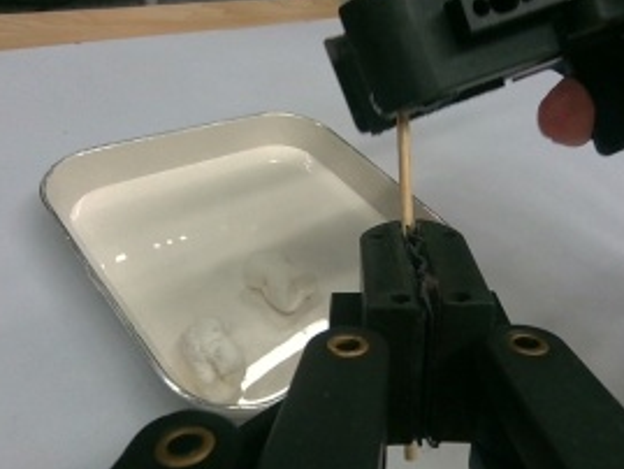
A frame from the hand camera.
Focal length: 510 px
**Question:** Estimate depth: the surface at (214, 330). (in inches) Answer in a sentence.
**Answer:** From the lens, the surface at (214, 330) is about 7.1 inches away.

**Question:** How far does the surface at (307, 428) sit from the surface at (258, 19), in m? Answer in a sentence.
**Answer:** The actual distance between the surface at (258, 19) and the surface at (307, 428) is close to 0.488 metres.

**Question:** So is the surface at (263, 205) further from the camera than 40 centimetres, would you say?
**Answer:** no

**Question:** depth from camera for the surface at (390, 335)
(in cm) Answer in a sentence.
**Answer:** The distance between the lens and the surface at (390, 335) is 7.9 centimetres.

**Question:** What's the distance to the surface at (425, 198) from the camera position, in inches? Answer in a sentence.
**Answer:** The surface at (425, 198) has a depth from the camera of 11.6 inches.

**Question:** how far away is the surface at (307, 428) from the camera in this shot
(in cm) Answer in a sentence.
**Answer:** The surface at (307, 428) sits 5.8 centimetres from the camera.

